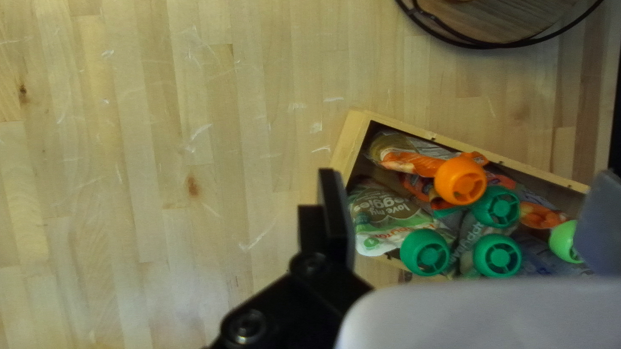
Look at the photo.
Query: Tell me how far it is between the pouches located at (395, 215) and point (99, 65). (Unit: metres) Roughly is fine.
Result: approx. 0.30 m
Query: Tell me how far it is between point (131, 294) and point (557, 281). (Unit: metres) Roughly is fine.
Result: approx. 0.43 m
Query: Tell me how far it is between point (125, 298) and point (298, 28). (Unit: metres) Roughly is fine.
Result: approx. 0.32 m
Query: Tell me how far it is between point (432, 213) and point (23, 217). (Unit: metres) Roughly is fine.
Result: approx. 0.38 m
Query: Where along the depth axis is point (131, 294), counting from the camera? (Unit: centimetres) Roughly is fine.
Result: approx. 44 cm
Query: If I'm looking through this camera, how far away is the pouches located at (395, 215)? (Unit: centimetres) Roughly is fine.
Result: approx. 37 cm
